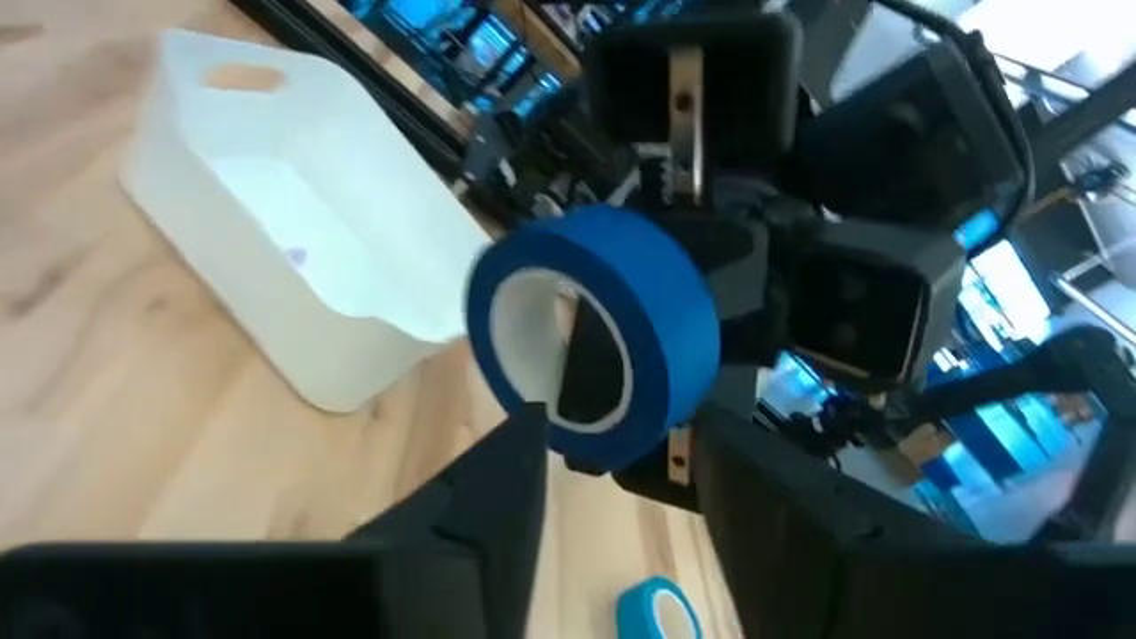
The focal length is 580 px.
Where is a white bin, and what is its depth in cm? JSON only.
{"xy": [277, 178], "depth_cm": 38.2}
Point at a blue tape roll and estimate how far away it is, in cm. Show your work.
Position in the image: (597, 251)
Opposite edges: (524, 225), (664, 435)
Apparent span = √((664 - 524)² + (435 - 225)²) = 252 px
Actual span ≈ 5.9 cm
Depth = focal length × actual span / apparent span = 580 × 5.9 / 252 = 13.6 cm
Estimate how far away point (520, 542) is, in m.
0.077
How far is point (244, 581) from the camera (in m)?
0.035
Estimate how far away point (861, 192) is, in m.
0.234
